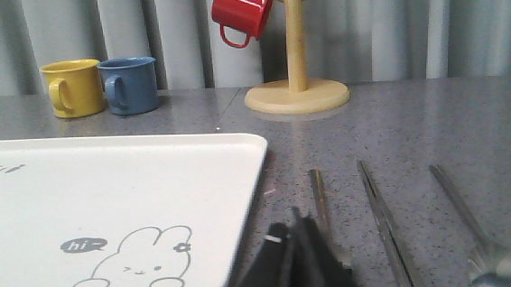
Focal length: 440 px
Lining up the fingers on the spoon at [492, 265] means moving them 11.9 centimeters right and 9.6 centimeters down.
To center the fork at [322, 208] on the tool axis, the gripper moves 2.4 centimeters right and 10.3 centimeters down.
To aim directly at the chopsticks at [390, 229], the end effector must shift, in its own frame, down.
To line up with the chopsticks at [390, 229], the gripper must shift right.
